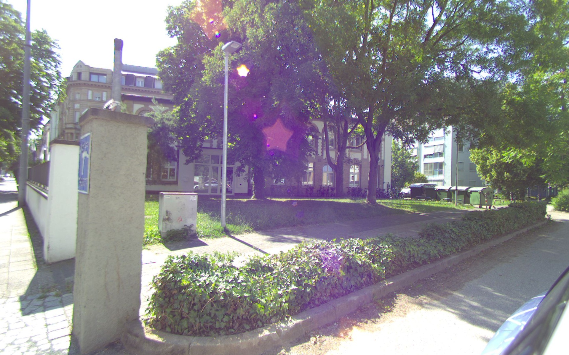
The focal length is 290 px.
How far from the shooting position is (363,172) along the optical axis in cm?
2964

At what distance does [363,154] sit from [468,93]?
73.9 ft

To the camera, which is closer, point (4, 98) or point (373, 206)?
point (373, 206)

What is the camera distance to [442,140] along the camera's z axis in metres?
52.6

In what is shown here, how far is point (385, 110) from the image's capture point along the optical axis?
518 inches

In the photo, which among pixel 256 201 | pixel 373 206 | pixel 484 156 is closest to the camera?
pixel 373 206

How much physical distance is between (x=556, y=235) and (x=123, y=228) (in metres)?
13.0

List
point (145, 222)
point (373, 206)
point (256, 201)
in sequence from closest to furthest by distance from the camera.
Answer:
point (145, 222) → point (373, 206) → point (256, 201)

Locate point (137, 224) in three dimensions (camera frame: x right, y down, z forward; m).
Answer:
(-3.62, 1.22, 7.43)

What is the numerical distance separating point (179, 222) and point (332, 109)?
4.69 metres

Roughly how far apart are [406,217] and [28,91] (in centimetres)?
2617

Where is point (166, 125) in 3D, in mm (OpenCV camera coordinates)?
(-7073, -2925, 18238)

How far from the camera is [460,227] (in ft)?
21.6

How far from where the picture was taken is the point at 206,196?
20567 millimetres

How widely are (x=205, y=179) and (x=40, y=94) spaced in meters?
13.7

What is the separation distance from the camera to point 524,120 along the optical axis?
10822 millimetres

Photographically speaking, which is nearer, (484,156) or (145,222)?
(145,222)

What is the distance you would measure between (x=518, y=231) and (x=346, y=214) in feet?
17.4

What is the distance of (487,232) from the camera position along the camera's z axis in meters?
7.35

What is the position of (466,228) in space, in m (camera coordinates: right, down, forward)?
(4.19, 1.19, 6.63)

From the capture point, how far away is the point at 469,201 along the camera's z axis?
21623 mm

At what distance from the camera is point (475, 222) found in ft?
23.4

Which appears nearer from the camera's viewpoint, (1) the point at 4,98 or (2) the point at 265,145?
(2) the point at 265,145
